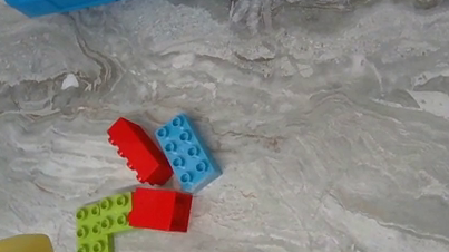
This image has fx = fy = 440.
Moving left or right — which one takes the gripper away from the light blue brick seen at (189, 157)?
A: left
B: right
Answer:
B: right
Does pushing the gripper 10 cm ahead make its fingertips undershoot the light blue brick seen at (189, 157)?
A: Yes
B: No
Answer:
A: Yes
